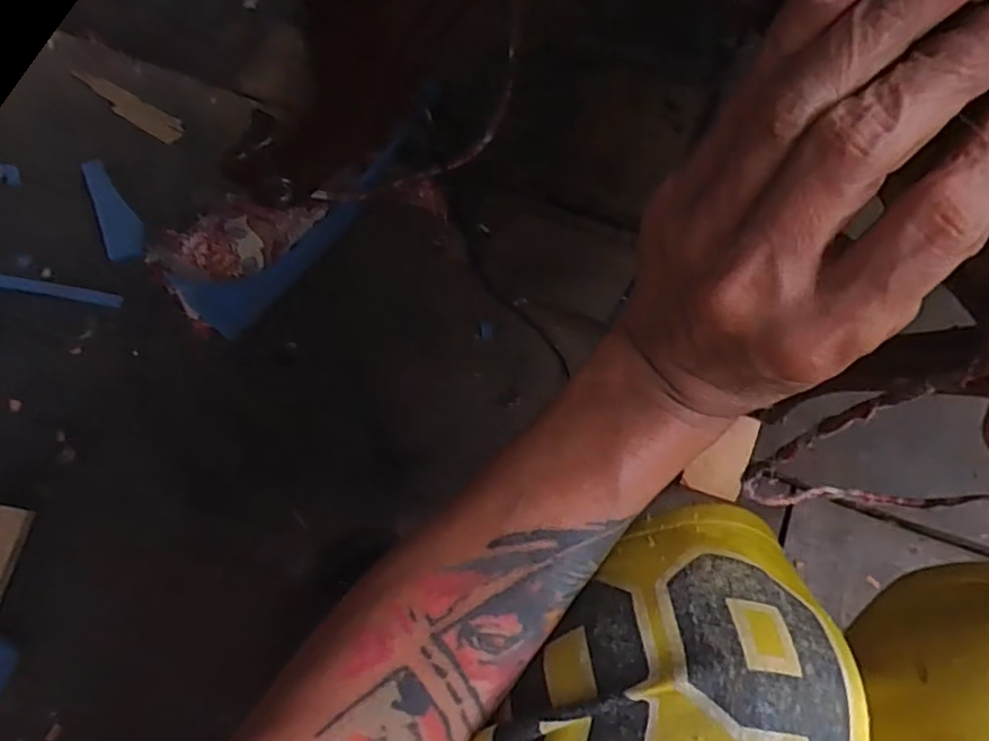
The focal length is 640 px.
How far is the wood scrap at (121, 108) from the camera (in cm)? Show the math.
Edge pixels: (70, 73), (182, 136)
Actual size: about 15.4 cm
Size in the image = sqrt((182 - 70)^2 + (136 - 73)^2) = 129 px
Distance from the camera = focal length * actual size / size in the image = 640 * 15.4 / 129 = 76.4 cm
